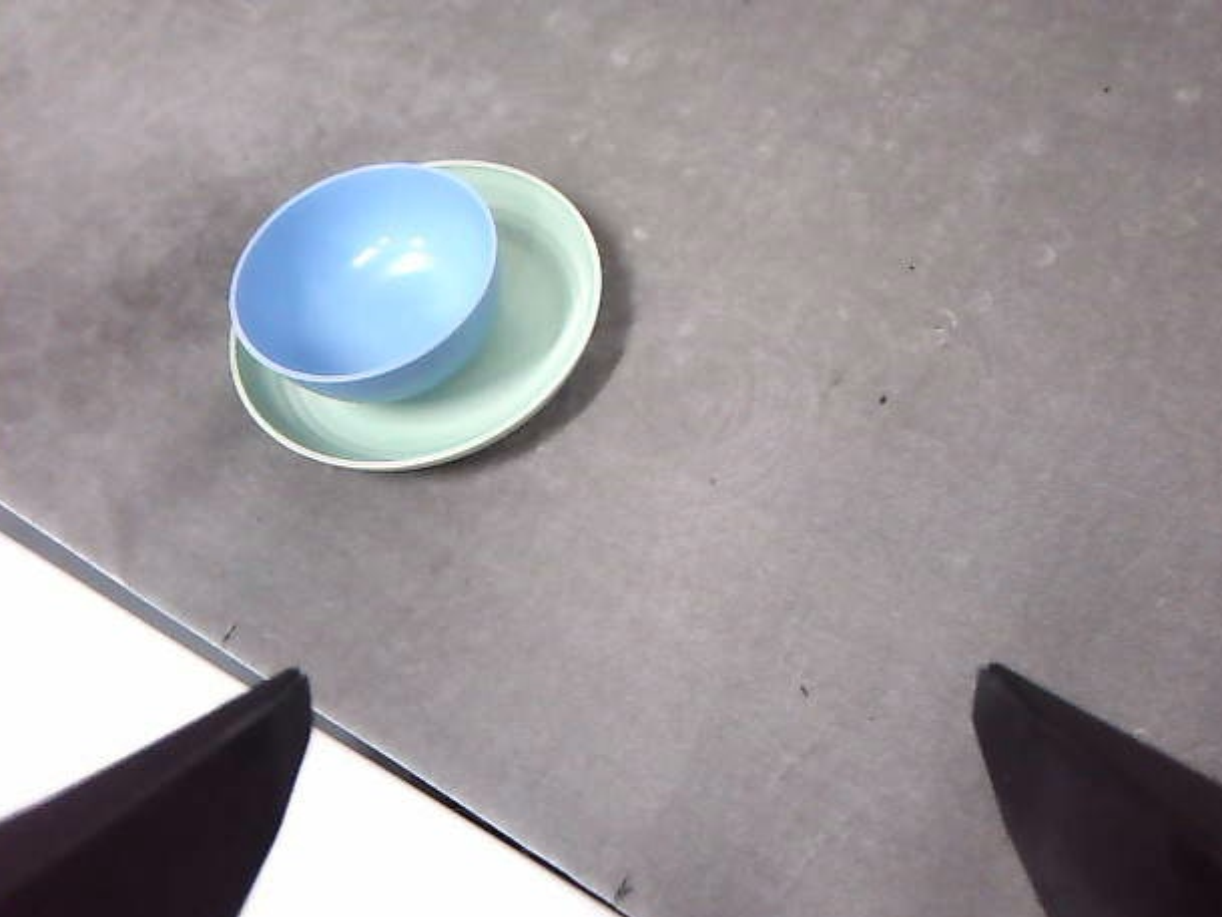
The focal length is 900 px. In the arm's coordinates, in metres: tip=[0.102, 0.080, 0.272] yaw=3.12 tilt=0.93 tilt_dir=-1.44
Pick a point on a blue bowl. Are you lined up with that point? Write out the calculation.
Blue bowl: at (360, 291)
Going straight down, the gripper lands at: (774, 909)
Gap right in the picture ≈ -0.201 m
Gap up in the picture ≈ 0.305 m
Picture right, in the arm's axes = (cos(yaw), sin(yaw)) = (cos(3.12), sin(3.12)) = (-1.000, 0.022)
Picture up, in the arm's axes = (-sin(yaw), cos(yaw)) = (-0.022, -1.000)
Move = gap right · picture right + gap up · picture up = -0.201 · (-1.000, 0.022) + 0.305 · (-0.022, -1.000) = (0.194, -0.309) m
Goal = tip + move = (0.102, 0.080) + (0.194, -0.309) = (0.296, -0.229) m
Distance to move = √(0.194² + (-0.309)²) = 0.365 m
Lined up (within 0.02 m)? 0.365 ≥ 0.02, so no
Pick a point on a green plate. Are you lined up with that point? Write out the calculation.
Green plate: at (548, 261)
Going straight down, the gripper lands at: (774, 909)
Gap right in the picture ≈ -0.098 m
Gap up in the picture ≈ 0.319 m
Picture right, in the arm's axes = (cos(yaw), sin(yaw)) = (cos(3.12), sin(3.12)) = (-1.000, 0.022)
Picture up, in the arm's axes = (-sin(yaw), cos(yaw)) = (-0.022, -1.000)
Move = gap right · picture right + gap up · picture up = -0.098 · (-1.000, 0.022) + 0.319 · (-0.022, -1.000) = (0.091, -0.321) m
Goal = tip + move = (0.102, 0.080) + (0.091, -0.321) = (0.193, -0.241) m
Distance to move = √(0.091² + (-0.321)²) = 0.334 m
Lined up (within 0.02 m)? 0.334 ≥ 0.02, so no
